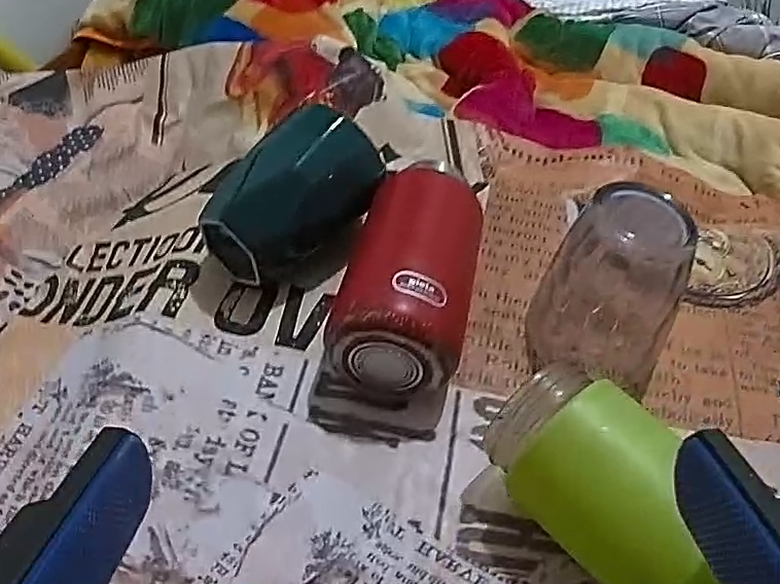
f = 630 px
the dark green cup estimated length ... 10.0 cm
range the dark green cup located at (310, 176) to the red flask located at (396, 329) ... 10.2 cm
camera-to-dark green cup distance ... 31.0 cm
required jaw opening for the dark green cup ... 6.4 cm
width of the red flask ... 5.6 cm
